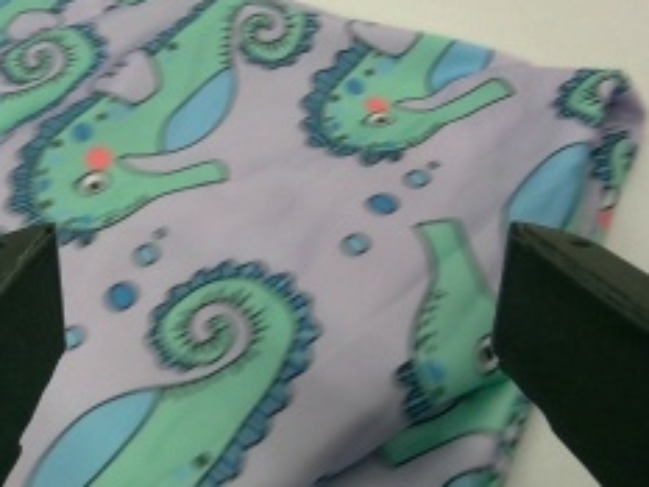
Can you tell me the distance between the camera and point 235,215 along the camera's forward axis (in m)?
0.170

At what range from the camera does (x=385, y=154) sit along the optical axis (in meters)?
0.182

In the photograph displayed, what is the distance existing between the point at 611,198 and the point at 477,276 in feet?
0.181

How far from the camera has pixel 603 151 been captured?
18.6 centimetres

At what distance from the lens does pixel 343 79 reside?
0.648 feet

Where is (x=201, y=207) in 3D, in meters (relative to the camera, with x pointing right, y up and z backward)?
(-0.035, 0.010, -0.170)

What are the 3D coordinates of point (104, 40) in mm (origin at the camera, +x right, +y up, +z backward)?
(-84, 78, -219)

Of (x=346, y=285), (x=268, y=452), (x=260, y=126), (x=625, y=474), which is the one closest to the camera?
(x=625, y=474)

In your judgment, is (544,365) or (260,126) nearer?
(544,365)

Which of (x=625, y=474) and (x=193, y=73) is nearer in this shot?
(x=625, y=474)

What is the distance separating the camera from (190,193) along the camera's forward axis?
0.566 ft

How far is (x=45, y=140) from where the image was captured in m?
0.187

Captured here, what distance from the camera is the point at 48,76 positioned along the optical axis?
20.7cm

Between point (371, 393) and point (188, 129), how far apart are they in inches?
3.85

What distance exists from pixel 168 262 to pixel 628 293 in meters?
0.112

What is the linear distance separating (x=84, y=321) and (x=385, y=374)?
77 millimetres

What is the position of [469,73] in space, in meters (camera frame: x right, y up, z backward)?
(0.046, 0.055, -0.203)

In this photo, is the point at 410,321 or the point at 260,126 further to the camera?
the point at 260,126

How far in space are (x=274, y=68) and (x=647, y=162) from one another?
0.117 meters

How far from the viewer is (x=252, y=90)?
195 mm

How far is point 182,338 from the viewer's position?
14.9 cm

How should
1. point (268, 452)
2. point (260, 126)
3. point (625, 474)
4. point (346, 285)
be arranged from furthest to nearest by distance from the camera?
1. point (260, 126)
2. point (346, 285)
3. point (268, 452)
4. point (625, 474)

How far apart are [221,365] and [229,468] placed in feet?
0.077
